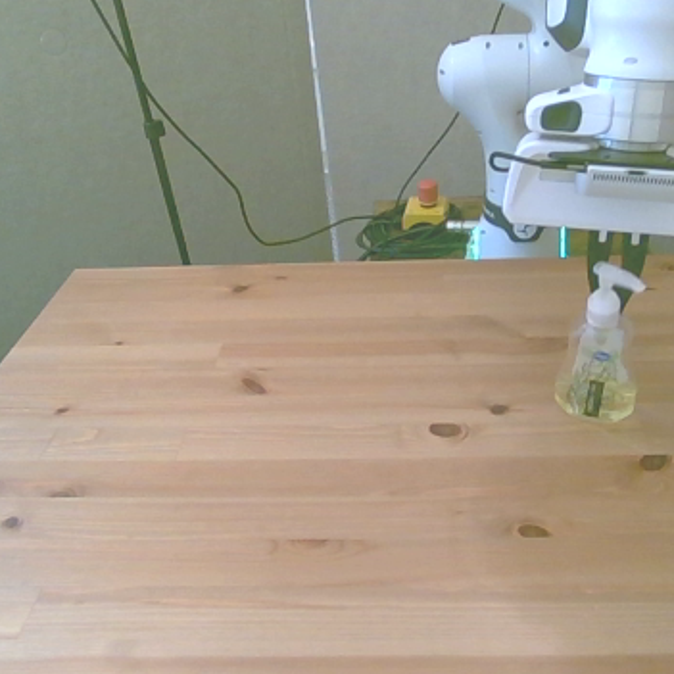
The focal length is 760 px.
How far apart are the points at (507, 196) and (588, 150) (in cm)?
7.4
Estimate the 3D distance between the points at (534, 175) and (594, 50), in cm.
10.5
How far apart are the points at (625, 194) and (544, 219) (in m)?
0.067
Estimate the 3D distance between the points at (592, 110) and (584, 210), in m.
0.085
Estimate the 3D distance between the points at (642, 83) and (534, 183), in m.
0.114
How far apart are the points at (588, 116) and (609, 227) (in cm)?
9.8
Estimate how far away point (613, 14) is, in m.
0.552
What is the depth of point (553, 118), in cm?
59.0
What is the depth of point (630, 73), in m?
0.558
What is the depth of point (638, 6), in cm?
54.0
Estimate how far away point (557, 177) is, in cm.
62.3
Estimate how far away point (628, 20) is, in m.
0.547
